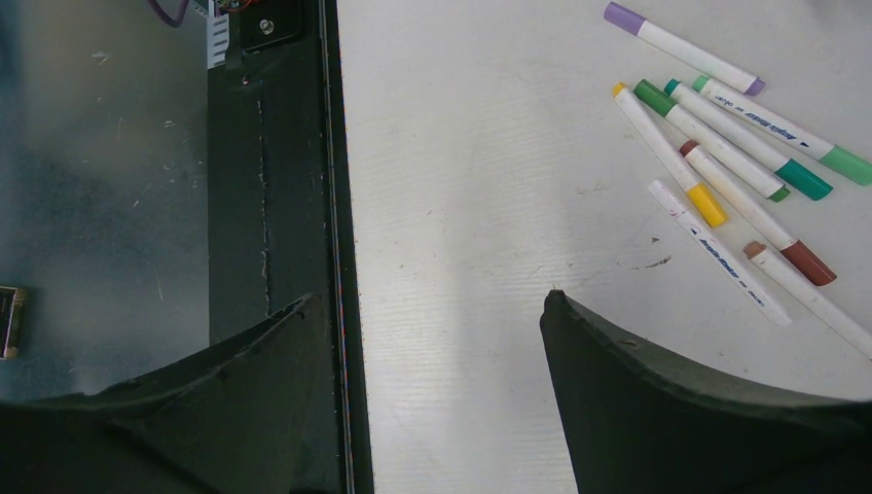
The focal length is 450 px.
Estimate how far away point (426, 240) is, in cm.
36.3
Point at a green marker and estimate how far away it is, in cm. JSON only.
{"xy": [749, 170], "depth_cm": 29.0}
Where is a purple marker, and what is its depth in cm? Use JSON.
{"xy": [739, 79], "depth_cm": 29.9}
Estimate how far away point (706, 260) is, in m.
0.30
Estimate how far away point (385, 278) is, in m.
0.37
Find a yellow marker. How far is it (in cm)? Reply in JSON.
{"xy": [691, 184], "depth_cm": 30.1}
